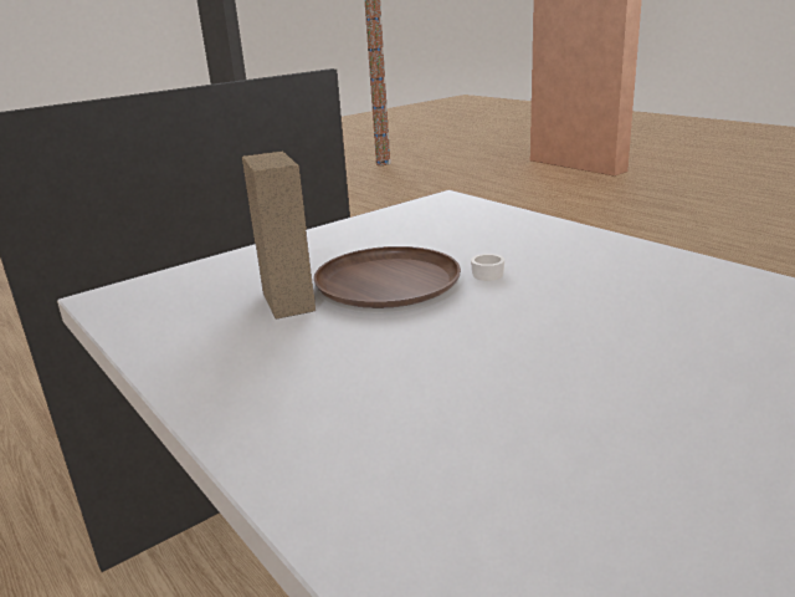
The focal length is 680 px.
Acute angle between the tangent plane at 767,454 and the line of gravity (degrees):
90°
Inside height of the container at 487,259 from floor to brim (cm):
1.5 centimeters
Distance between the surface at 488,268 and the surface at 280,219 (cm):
23.0 centimeters
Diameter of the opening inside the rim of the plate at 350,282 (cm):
15.4 centimeters
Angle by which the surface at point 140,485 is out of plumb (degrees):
0°
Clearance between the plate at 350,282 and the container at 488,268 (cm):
1.3 centimeters
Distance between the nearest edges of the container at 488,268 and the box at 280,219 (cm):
17.9 centimeters
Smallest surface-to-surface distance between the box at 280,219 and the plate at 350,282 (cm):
0.9 centimeters
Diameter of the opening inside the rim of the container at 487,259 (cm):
2.9 centimeters
